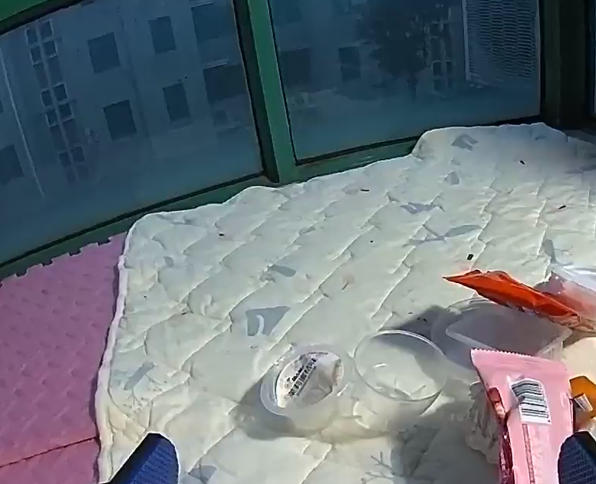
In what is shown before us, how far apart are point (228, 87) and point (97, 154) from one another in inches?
9.62

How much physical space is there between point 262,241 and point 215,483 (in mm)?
361

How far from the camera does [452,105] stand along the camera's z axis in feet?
2.838

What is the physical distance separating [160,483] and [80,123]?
740 mm

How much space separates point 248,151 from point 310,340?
0.471 metres

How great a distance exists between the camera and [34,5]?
0.582 meters

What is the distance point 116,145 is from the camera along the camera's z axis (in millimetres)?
742

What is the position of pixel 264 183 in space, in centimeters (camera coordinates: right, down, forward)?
(-5.9, -10.1, 81.6)

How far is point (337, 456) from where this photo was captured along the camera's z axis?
29.7cm

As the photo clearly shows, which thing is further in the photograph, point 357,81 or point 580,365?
point 357,81

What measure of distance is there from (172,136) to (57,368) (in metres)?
0.440

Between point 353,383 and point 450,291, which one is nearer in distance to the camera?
point 353,383

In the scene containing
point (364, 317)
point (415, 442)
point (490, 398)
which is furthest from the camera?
point (364, 317)

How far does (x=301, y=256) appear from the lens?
55.9 centimetres

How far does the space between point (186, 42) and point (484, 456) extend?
0.705 meters

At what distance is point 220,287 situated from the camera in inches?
20.93

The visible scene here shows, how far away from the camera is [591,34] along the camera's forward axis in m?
0.804

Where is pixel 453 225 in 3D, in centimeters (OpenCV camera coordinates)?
(19.1, -2.3, 56.2)

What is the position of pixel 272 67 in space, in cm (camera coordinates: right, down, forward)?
(-4.7, -28.5, 73.7)

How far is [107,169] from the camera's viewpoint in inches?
29.73

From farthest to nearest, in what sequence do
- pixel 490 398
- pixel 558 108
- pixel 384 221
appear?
1. pixel 558 108
2. pixel 384 221
3. pixel 490 398

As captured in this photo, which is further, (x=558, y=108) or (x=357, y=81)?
(x=558, y=108)

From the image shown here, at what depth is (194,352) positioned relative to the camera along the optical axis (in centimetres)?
43.1
